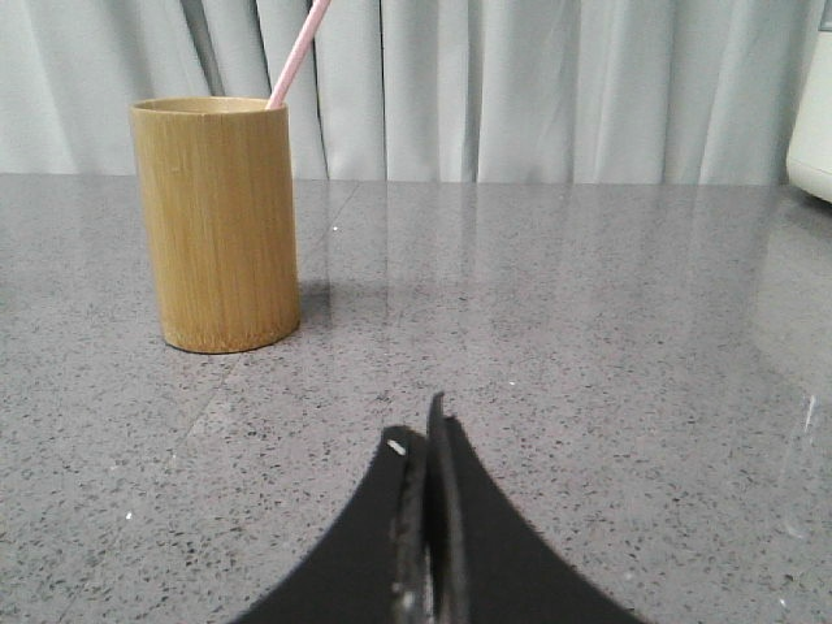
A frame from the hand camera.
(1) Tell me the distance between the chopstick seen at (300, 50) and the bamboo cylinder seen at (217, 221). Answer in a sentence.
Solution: The direct distance between the chopstick seen at (300, 50) and the bamboo cylinder seen at (217, 221) works out to 10.5 cm.
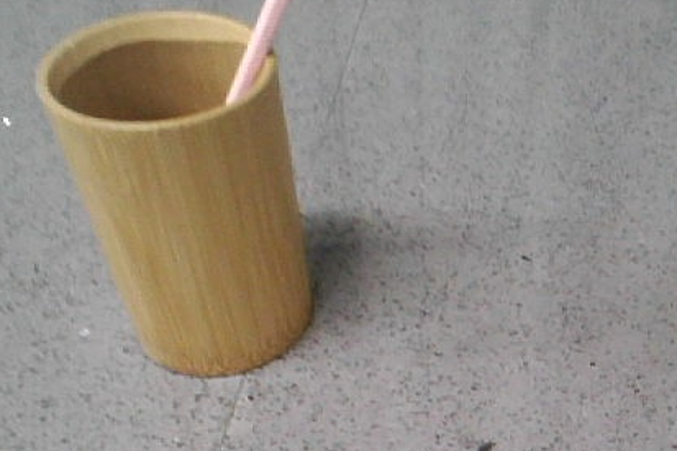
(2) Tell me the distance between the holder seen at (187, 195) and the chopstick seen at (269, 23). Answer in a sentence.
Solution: The direct distance between the holder seen at (187, 195) and the chopstick seen at (269, 23) works out to 6.8 cm.
